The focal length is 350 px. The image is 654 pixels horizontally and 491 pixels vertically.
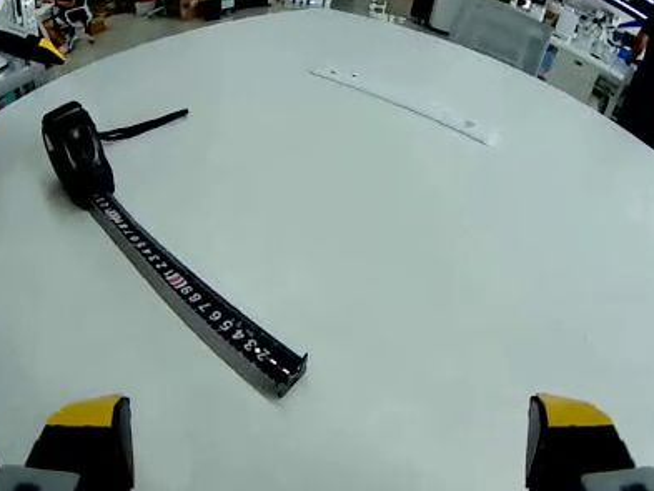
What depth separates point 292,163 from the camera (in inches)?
13.32

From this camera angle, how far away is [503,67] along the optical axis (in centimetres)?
77.0

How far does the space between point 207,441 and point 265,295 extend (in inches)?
4.12

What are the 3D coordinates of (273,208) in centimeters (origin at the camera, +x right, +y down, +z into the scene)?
(-4.5, -3.0, 29.1)

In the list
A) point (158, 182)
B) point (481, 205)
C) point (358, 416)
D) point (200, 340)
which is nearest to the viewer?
point (358, 416)

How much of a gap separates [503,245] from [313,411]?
0.220 meters

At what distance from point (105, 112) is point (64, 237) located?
244 mm

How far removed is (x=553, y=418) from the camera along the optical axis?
0.261ft

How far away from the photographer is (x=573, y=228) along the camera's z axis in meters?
0.325

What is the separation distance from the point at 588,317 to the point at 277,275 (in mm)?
269

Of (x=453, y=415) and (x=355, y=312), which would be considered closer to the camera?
(x=453, y=415)

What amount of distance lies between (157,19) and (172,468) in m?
5.040

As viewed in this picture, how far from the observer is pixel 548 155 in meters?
0.436

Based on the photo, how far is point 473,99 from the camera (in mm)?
540

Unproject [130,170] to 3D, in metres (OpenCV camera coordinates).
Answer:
(-0.198, -0.074, 0.311)

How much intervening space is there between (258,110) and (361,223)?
225 mm

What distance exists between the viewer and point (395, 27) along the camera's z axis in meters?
0.892

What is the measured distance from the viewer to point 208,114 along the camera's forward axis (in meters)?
0.398

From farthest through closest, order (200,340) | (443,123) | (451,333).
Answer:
(443,123) → (451,333) → (200,340)

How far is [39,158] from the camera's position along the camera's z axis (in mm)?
317

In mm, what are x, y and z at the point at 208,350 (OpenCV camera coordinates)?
(-72, 65, 202)

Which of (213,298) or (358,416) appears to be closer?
(358,416)

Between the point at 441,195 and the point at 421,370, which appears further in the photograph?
the point at 441,195
